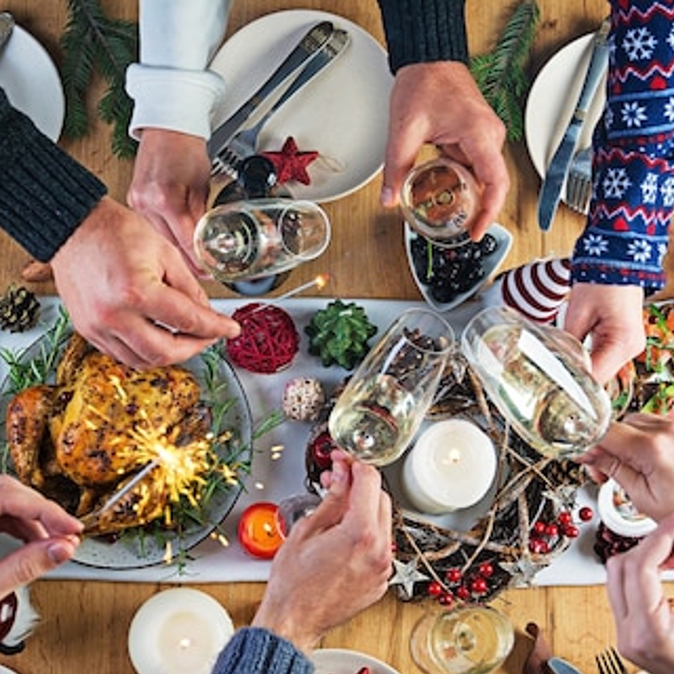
Question: Estimate the actual length of the knife located at (571, 131). Give it in m.
Answer: 0.21

Question: To grasp the champagne glass located at (392, 388), what opening width is needed, in m?
Answer: 0.07

Question: What's the z-distance of the champagne glass located at (392, 388) from the camera, in m?
Answer: 1.25

Question: Looking at this photo, what's the depth of the knife located at (571, 131), in m?
Answer: 1.39

